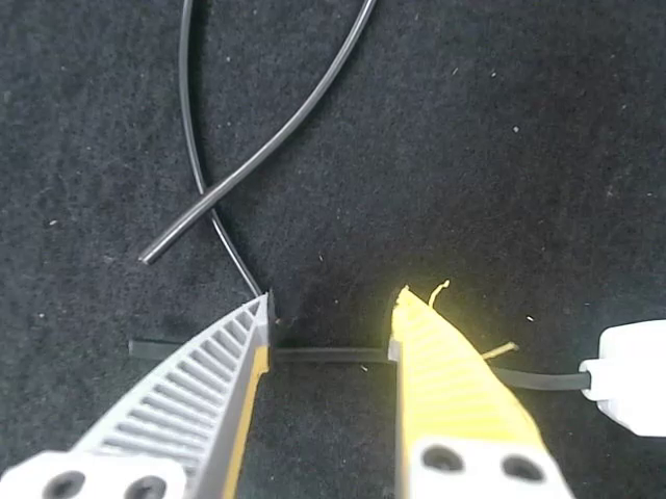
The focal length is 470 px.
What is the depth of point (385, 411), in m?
0.146
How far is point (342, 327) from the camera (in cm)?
14.4
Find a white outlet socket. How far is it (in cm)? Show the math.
Location: (634, 391)
Edge pixels: (622, 325), (622, 425)
Apparent size = 425 − 325 = 100 px
Physical size ≈ 2.9 cm
Distance from the camera = focal length × physical size ÷ apparent size = 470 × 2.9 ÷ 100 = 13.6 cm
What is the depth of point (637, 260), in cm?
14.7
